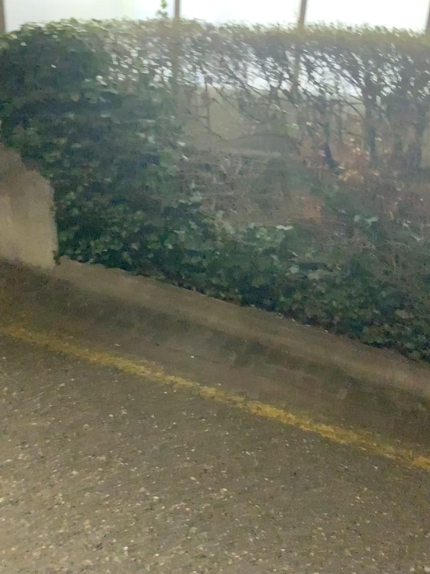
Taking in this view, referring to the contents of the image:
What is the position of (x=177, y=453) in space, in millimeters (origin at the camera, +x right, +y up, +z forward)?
(-142, -624, 2094)

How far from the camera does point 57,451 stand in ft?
6.71

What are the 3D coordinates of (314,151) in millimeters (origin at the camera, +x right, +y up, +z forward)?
(473, 642, 2598)

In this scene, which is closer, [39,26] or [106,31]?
[106,31]

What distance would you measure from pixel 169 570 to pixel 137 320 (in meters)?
1.51

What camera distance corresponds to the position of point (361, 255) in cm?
270

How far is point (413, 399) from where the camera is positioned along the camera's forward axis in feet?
8.39

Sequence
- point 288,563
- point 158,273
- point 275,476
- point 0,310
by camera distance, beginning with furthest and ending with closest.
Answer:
point 158,273, point 0,310, point 275,476, point 288,563

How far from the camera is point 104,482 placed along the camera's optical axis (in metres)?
1.93

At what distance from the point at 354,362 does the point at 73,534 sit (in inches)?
61.2

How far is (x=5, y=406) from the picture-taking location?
7.35ft

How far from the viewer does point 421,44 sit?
2216 mm

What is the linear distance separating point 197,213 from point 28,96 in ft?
3.85

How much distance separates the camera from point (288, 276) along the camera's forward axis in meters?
2.88

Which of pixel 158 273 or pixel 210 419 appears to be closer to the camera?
pixel 210 419

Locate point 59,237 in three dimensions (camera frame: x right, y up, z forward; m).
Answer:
(-0.95, 0.30, 3.40)

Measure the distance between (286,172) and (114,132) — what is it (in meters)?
0.94

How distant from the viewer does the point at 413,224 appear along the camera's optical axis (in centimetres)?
262

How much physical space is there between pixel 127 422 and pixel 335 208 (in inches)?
55.5

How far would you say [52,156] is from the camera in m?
3.14

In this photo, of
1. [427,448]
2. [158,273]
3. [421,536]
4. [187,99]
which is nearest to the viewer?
[421,536]

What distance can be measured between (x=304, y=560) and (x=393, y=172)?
1.68m

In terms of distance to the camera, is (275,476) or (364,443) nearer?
(275,476)
